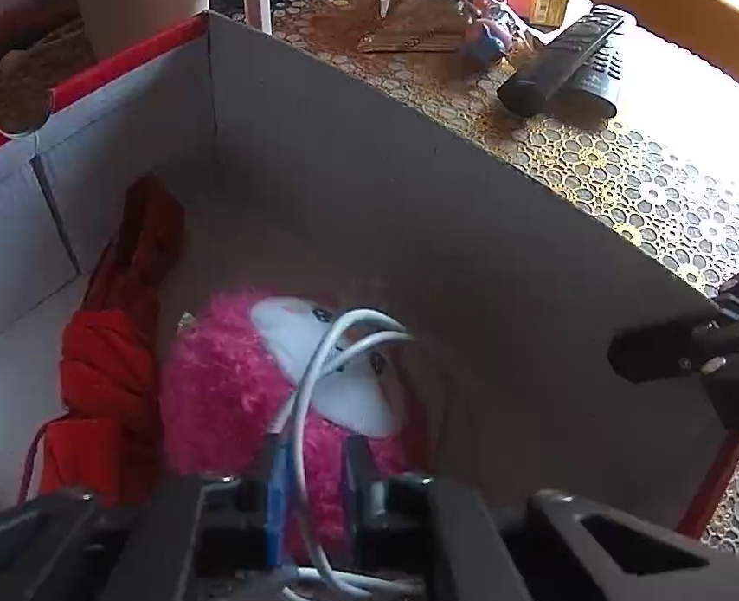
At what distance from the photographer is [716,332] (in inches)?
6.49

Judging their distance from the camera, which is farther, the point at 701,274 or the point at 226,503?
the point at 701,274

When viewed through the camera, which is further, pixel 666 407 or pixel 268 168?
pixel 268 168

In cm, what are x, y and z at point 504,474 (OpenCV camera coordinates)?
(5.4, 6.9, 24.8)

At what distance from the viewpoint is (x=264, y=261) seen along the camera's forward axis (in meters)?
0.304

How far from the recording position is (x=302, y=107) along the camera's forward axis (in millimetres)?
259

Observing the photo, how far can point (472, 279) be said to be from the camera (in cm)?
24.8

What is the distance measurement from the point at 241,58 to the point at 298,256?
0.096 m

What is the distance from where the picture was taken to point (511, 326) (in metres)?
0.247

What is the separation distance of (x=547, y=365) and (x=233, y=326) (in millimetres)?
122

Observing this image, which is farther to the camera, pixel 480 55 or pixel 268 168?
pixel 480 55

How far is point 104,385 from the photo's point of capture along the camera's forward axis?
21.5 centimetres

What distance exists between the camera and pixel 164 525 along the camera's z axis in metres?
0.080

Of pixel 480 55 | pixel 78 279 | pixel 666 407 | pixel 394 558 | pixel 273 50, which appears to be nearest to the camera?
pixel 394 558

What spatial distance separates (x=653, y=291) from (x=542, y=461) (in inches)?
3.59

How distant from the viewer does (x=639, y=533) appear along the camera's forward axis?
0.081 meters

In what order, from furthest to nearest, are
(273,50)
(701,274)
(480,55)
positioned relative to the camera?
(480,55) > (701,274) > (273,50)

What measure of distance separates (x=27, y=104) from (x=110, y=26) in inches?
3.31

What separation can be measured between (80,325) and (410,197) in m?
0.134

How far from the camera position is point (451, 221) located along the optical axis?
0.239m

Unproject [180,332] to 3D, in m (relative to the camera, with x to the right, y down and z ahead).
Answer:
(-0.060, 0.010, 0.200)

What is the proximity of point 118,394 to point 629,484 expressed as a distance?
19.5 cm

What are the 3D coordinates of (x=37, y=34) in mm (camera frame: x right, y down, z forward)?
(-249, -204, 416)
